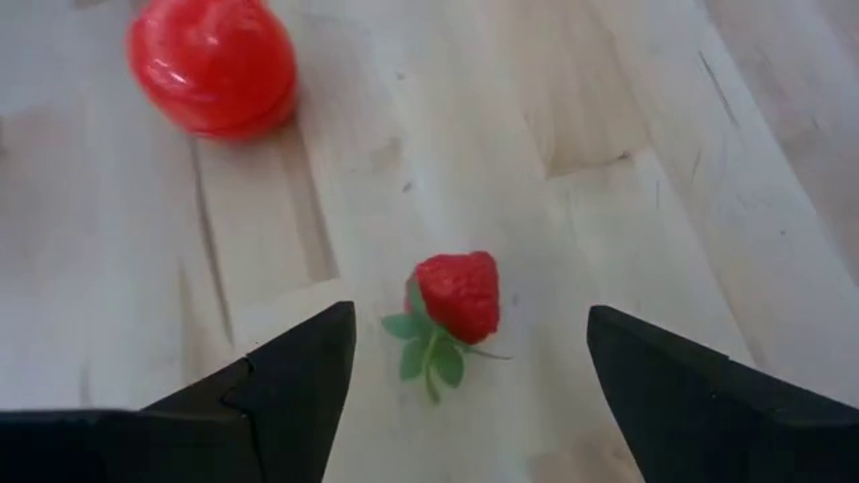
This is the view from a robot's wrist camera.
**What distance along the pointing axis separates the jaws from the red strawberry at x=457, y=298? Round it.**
Approx. 2 centimeters

